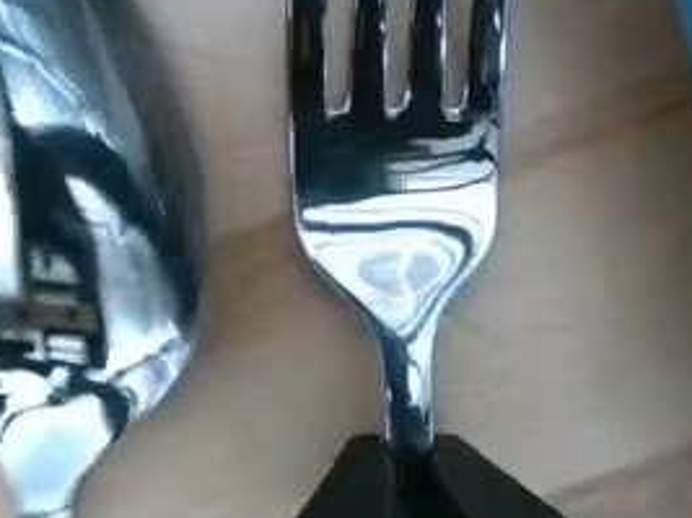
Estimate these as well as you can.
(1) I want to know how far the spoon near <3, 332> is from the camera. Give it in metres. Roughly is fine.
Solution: Around 0.10 m
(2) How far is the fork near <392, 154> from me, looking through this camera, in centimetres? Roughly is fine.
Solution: Around 10 cm
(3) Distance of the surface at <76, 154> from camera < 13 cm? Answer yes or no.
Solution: Yes
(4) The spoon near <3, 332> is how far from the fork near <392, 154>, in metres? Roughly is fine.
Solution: Around 0.05 m
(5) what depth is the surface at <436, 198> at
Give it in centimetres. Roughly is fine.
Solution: Around 10 cm
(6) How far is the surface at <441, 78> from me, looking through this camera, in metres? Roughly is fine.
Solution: Around 0.10 m
